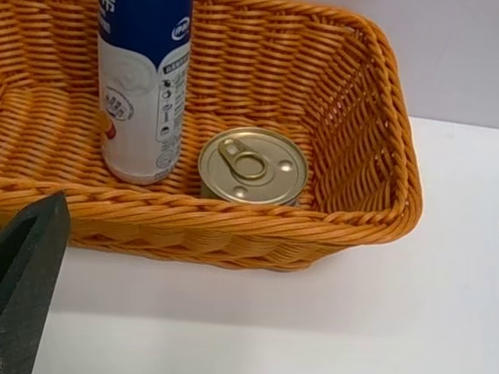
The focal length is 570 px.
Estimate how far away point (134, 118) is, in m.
0.324
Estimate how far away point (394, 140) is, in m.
0.320
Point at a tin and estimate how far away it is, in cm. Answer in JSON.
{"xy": [251, 160], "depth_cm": 35.6}
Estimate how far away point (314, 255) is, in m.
0.333
